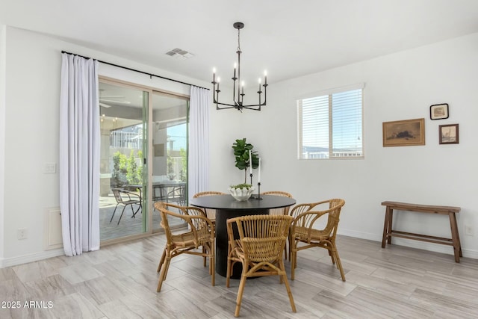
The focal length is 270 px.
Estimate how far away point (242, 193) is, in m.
3.037
